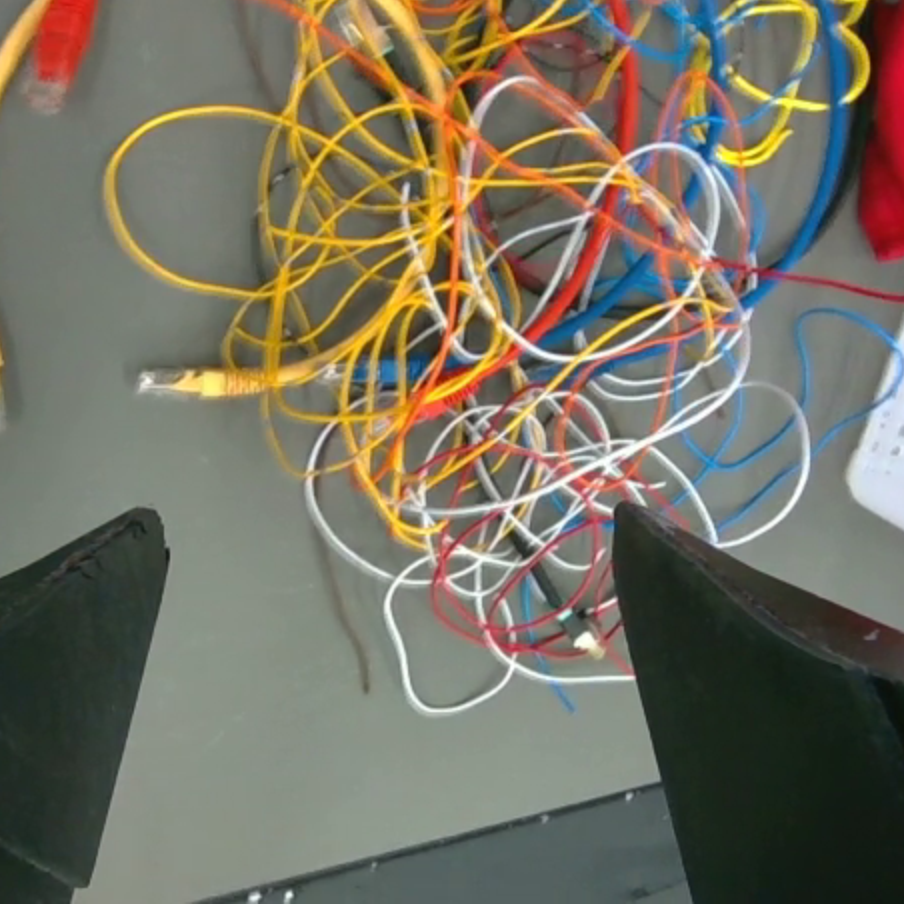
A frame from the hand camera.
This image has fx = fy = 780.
> If the gripper pushed the red plug sideways away from itself, which way would the red plug slide, left or right, from the camera's view?
left
> Suppose you stand behind the camera facing the same way. Which shoulder, right or left, is the red plug farther from?
right
